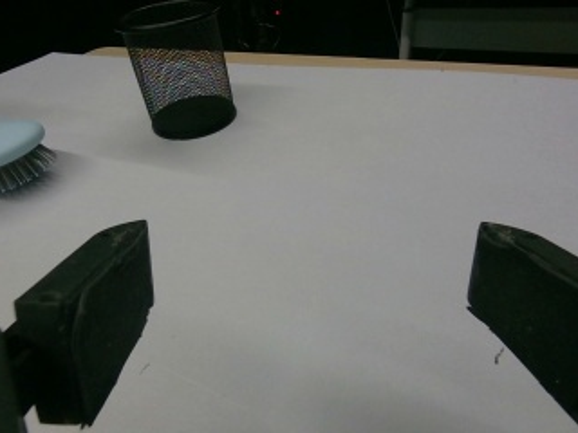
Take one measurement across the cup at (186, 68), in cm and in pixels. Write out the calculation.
True size ≈ 7.4 cm
Endpoints: (137, 77), (224, 62)
Size in pixels = √((224 − 137)² + (77 − 62)²) = 88 px
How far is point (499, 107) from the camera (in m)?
0.336
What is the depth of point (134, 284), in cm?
8.1
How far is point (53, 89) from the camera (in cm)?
49.9
